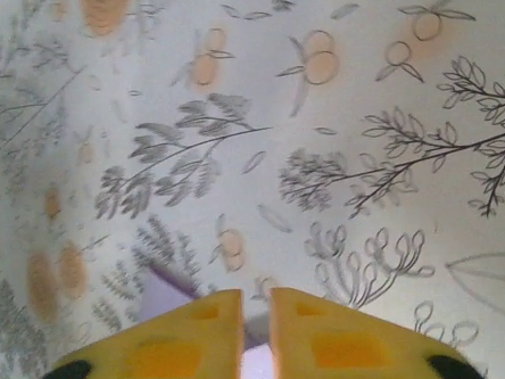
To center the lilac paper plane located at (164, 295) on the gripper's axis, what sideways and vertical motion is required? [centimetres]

3.6 cm to the left, 5.8 cm down

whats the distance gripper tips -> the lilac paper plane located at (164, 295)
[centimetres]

9.4 cm

